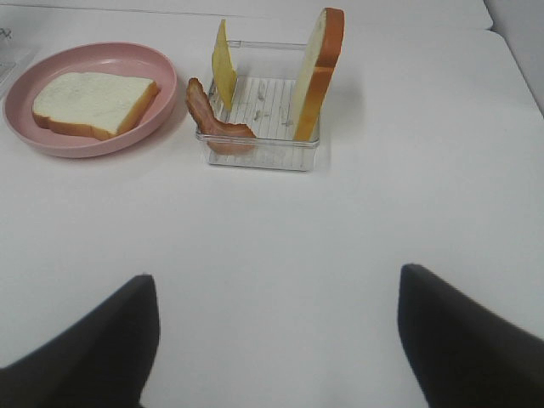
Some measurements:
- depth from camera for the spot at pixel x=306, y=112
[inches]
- About 18.0 inches from the camera.
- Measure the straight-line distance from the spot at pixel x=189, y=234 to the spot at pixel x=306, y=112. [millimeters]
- Best guess: 178 millimeters.
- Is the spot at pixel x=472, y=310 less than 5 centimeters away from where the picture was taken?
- Nope
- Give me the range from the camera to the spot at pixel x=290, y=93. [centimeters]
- It's 56.8 centimeters away.
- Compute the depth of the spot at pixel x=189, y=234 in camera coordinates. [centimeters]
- Depth: 42.2 centimeters.
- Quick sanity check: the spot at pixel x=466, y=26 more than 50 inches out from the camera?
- Nope
